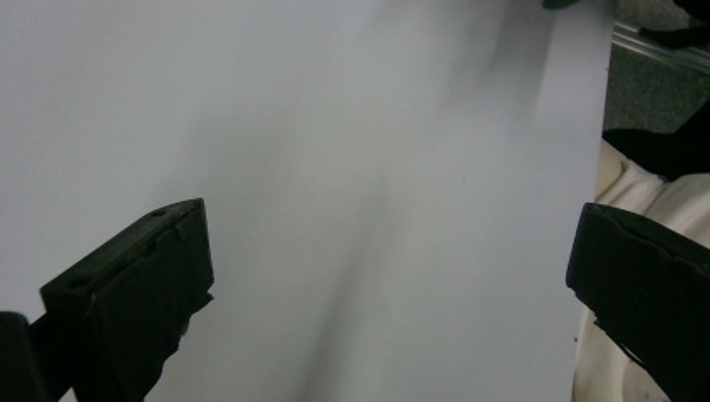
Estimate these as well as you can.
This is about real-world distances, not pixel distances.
The distance of the point at [508, 268] from the point at [270, 310] is about 143 mm.
The camera sees the point at [508, 268] at a depth of 221 mm.
Seen from the camera, of the point at [670, 285] and the point at [270, 310] the further one is the point at [270, 310].
Measured in 3D, the distance from the point at [662, 42] to the point at [535, 344] is 2223 mm.
From the lens, the point at [662, 42] is about 1738 mm away.
